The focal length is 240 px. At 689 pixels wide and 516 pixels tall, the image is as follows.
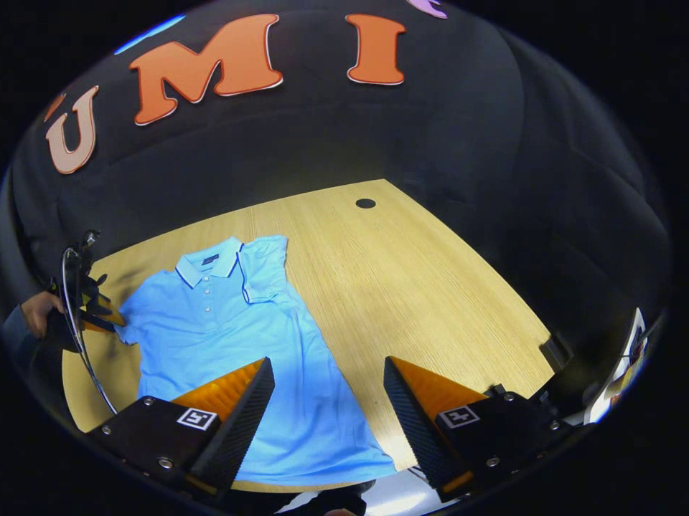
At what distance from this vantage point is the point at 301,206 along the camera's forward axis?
1.938 feet

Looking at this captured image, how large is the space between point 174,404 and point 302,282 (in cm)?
34.0

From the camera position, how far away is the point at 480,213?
0.678m

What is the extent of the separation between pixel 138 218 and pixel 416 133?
86.0 cm

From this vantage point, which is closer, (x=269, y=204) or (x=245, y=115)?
(x=245, y=115)

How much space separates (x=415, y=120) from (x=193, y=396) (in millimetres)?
750

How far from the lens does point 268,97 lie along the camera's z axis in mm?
370

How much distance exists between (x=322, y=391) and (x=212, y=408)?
22.2 cm

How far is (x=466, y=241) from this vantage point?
30.53 inches

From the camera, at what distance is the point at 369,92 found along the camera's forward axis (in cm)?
42.8

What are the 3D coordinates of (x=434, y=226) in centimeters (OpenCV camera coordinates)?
(21.5, -8.4, 51.7)

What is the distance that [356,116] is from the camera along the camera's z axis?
1.585 ft

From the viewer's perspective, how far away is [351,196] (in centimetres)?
62.3

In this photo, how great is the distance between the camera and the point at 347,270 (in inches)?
16.43

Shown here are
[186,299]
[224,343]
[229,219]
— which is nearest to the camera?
[224,343]

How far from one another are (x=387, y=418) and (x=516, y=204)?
0.724 m

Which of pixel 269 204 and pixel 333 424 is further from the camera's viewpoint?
pixel 269 204

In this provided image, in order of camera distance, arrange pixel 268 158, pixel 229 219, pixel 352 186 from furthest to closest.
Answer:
pixel 352 186 > pixel 229 219 > pixel 268 158

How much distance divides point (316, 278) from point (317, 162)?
0.374 m

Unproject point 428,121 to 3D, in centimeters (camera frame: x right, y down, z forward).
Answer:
(26.0, -45.9, 54.2)

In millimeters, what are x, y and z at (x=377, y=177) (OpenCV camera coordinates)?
(109, -289, 689)

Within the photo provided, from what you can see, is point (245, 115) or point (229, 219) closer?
point (245, 115)

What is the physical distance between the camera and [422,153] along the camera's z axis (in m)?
0.646
